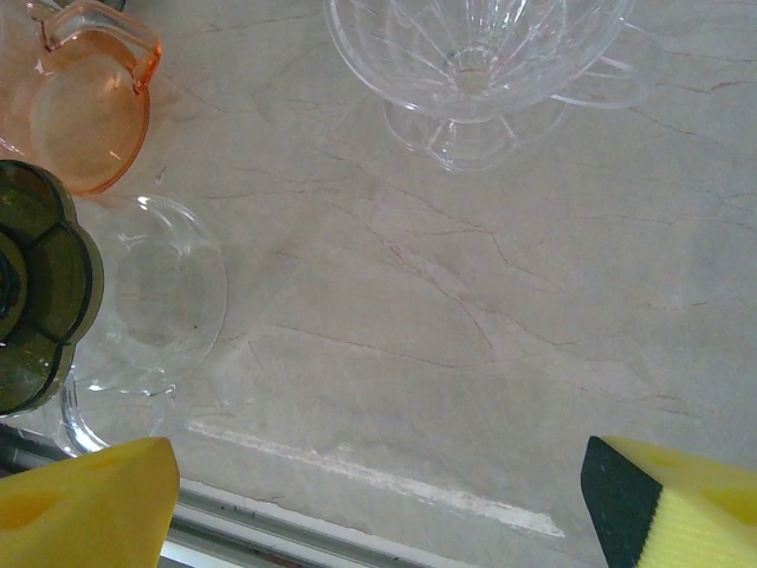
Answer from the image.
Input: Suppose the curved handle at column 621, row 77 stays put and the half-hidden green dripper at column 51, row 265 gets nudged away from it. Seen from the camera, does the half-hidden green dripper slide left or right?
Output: Left
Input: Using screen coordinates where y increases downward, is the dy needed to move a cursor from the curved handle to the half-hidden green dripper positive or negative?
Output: Positive
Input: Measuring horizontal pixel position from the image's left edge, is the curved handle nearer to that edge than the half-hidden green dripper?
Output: No
